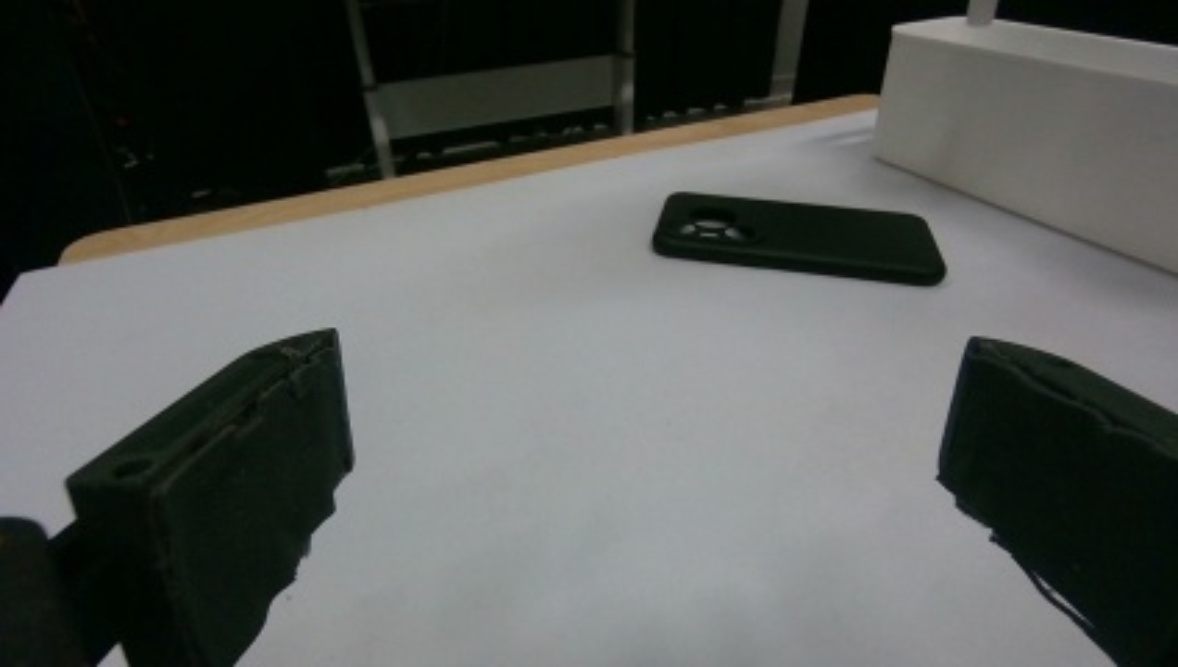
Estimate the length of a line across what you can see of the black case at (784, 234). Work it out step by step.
True size ≈ 16.1 cm
Endpoints: (658, 220), (937, 252)
Size in pixels = √((937 - 658)² + (252 - 220)²) = 281 px
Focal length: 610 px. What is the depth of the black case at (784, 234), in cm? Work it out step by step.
Depth = focal length × true size / size in pixels = 610 × 16.1 / 281 = 35.0 cm
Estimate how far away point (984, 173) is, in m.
0.405
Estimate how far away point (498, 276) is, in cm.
34.4
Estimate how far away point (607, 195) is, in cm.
43.2
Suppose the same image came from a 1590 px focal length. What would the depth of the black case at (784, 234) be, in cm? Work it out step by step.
Depth = focal length × true size / size in pixels = 1590 × 16.1 / 281 = 91.1 cm
